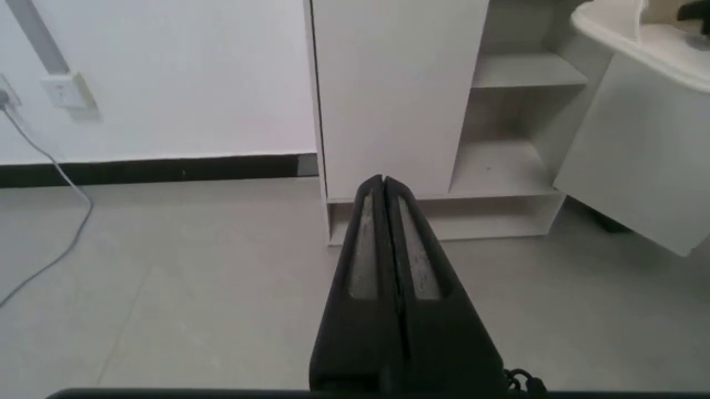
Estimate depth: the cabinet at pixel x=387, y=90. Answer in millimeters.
The cabinet at pixel x=387, y=90 sits about 554mm away.
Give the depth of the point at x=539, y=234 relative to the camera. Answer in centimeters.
The camera is 81.1cm from the point at x=539, y=234.
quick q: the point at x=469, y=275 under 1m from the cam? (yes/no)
yes
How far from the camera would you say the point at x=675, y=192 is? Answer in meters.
Around 0.560m.
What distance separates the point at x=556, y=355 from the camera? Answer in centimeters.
Estimated at 62.1cm.
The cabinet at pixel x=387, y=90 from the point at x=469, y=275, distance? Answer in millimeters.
I'd say 413mm.
